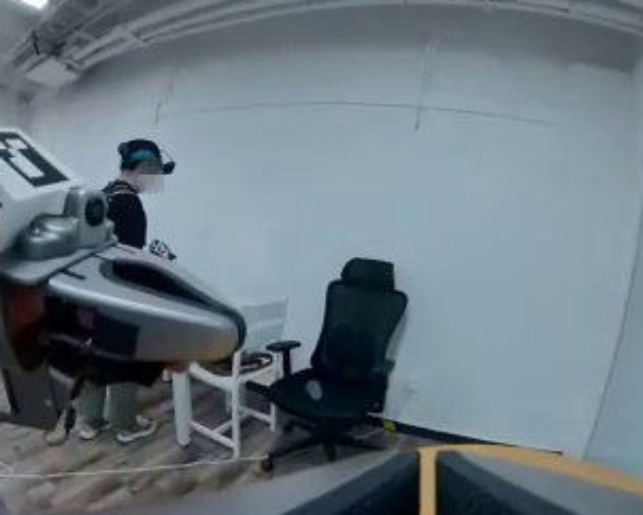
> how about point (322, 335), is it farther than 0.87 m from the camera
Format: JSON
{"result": true}
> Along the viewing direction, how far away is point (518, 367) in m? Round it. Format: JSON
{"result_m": 1.6}
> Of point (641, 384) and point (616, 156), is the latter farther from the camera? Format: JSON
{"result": true}
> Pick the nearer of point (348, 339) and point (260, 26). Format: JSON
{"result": "point (348, 339)"}
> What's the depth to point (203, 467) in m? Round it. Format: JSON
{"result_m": 1.6}
